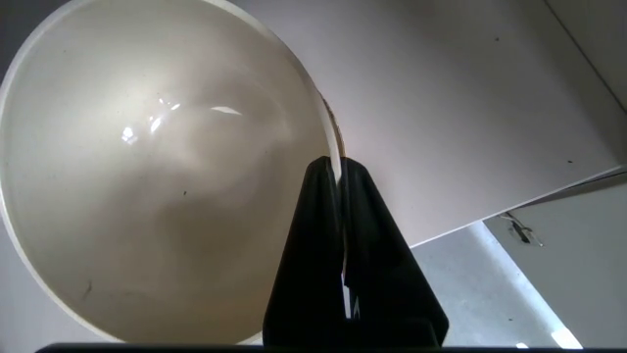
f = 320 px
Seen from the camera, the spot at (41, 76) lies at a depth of 5.3 in.
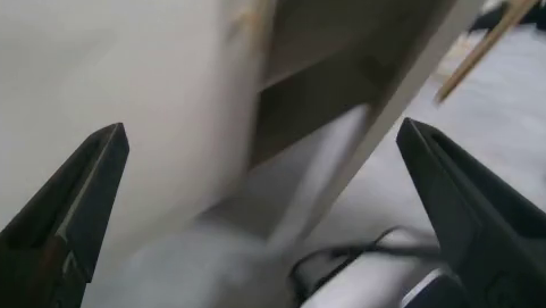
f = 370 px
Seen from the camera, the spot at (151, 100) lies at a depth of 15.0 in.
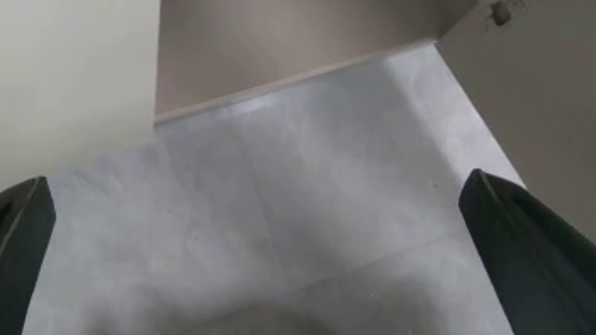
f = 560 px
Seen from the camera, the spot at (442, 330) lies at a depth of 30.1 in.
